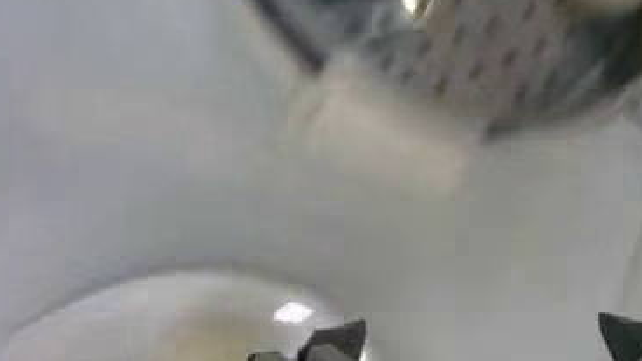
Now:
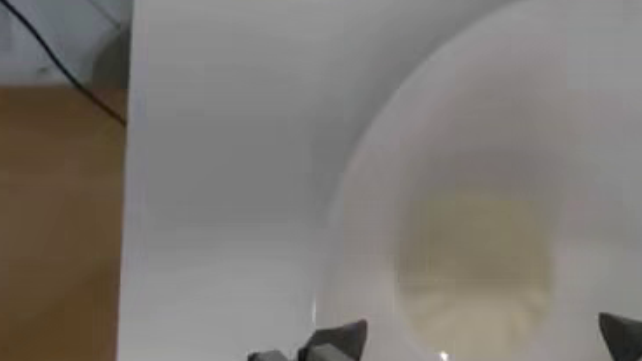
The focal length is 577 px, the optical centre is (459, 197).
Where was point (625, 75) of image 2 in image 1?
[227, 326]
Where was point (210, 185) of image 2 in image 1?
out of view
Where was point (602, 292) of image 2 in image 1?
out of view
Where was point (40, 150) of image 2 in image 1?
out of view
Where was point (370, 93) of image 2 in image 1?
[28, 304]
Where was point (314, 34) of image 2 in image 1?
out of view
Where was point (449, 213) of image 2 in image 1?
out of view
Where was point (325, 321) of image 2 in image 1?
out of view
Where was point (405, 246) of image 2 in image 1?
out of view
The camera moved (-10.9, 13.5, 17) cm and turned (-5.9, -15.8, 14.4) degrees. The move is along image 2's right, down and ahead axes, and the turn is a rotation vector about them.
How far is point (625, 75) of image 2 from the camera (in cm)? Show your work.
Match in image 1: (227, 326)
Lens distortion: small
Without the rotation = (227, 326) rotated by (5.9, 15.8, -14.4) degrees = (427, 289)
Parallax in y = 289 − 75 = 214 px
Pixels from centre = 289 − 197 = 92 px
Depth = (focal length × move down − pixels from centre × move ahead) ÷ parallax = (577 × 13.5 − 92 × 17) ÷ 214 = (7789.5 − 1564) ÷ 214 = 6225.5 ÷ 214 = 29.1 cm
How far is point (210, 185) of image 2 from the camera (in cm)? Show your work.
Match in image 1: out of view, so can't triangulate
Estimated depth ≈ 27.1 cm
